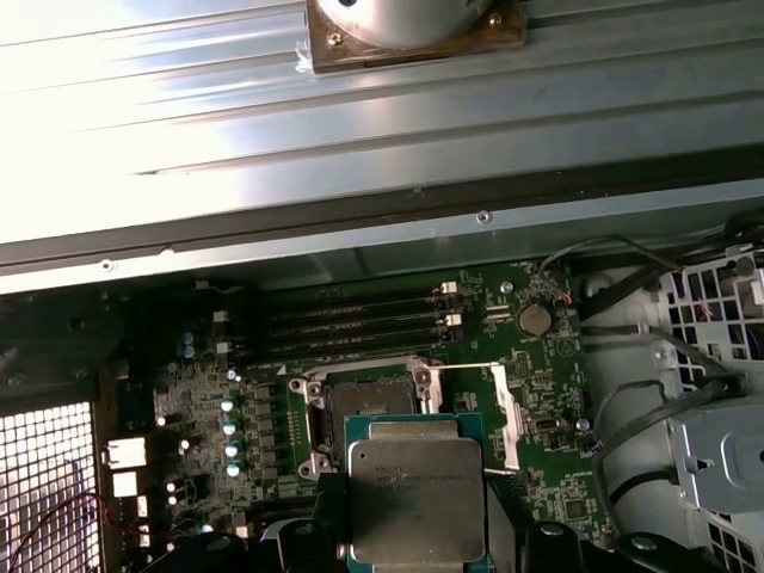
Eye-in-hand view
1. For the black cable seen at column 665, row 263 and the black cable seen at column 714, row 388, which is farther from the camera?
The black cable seen at column 665, row 263
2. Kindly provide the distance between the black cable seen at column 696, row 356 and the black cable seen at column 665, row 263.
6cm
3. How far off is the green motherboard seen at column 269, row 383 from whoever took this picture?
31cm
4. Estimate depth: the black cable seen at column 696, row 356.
28cm
